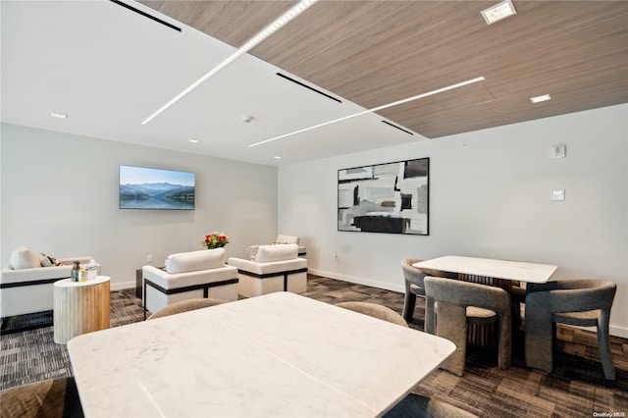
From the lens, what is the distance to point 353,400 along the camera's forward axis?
75 cm

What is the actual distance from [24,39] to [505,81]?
3.91m

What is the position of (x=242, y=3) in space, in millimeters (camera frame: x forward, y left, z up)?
(1760, 420, 1215)

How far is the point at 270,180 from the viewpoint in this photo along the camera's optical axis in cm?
752

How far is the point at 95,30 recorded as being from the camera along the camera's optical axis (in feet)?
6.74

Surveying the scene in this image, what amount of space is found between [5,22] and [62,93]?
131 cm

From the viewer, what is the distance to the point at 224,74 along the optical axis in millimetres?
2654

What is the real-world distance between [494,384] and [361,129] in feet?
10.8

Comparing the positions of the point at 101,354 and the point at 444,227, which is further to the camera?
the point at 444,227

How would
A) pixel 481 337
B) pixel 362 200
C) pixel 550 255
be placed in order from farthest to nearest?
pixel 362 200, pixel 550 255, pixel 481 337

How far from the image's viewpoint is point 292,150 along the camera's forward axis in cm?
578

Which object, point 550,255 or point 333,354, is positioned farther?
point 550,255

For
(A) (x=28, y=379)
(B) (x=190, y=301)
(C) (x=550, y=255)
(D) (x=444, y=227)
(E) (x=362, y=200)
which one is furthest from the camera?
(E) (x=362, y=200)

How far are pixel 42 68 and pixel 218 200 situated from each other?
4083mm

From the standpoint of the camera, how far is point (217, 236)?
4898 mm

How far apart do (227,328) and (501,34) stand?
249 centimetres

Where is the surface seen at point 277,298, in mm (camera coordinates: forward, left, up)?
(1672, 207, -504)

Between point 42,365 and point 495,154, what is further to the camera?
point 495,154

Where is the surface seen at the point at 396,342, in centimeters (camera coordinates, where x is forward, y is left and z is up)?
(110, -31, -50)

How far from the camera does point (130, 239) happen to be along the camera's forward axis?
17.4 feet

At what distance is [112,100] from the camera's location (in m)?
3.31

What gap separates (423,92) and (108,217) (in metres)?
5.23

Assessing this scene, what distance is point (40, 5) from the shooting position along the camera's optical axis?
1.82 meters
